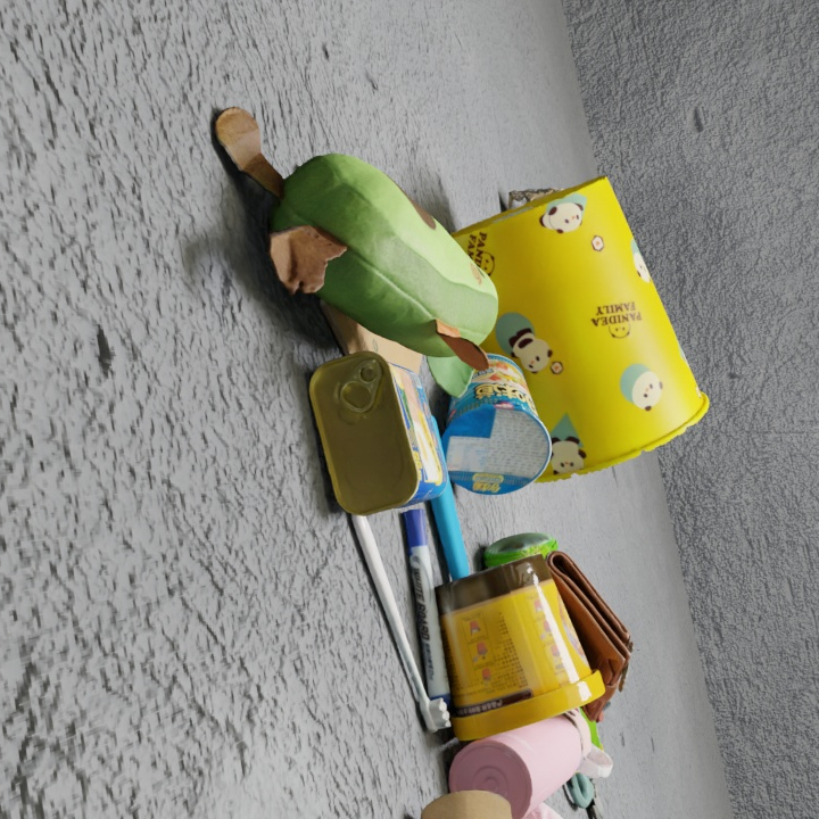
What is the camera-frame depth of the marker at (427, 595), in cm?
77.2
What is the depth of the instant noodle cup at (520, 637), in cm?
79.7
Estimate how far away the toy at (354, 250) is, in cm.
67.9
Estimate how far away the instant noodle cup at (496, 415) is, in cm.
94.9
